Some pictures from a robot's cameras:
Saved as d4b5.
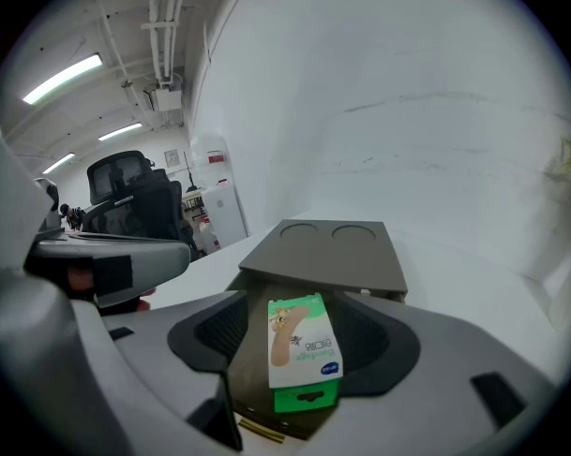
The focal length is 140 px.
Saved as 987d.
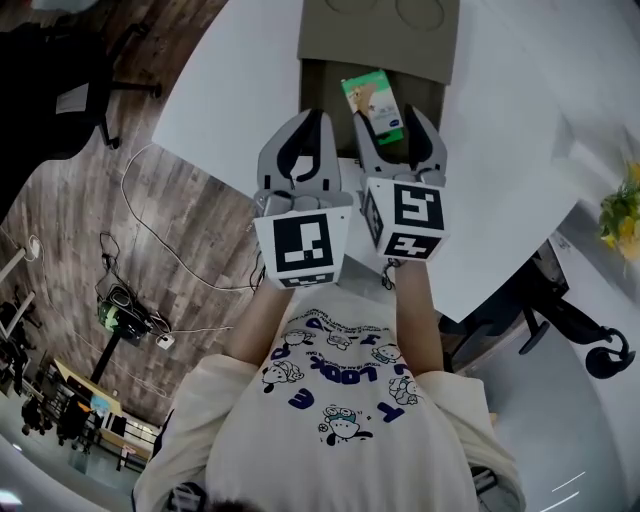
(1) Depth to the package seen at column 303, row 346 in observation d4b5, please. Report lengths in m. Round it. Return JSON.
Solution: {"value_m": 0.12}
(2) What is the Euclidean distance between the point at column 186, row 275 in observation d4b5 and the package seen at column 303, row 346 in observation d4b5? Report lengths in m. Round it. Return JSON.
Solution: {"value_m": 0.30}
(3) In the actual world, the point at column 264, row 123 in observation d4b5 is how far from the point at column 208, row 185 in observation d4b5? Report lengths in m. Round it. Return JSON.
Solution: {"value_m": 0.85}
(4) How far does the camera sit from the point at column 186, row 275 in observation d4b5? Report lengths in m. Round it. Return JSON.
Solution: {"value_m": 0.29}
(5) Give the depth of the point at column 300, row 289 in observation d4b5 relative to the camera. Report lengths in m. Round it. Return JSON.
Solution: {"value_m": 0.20}
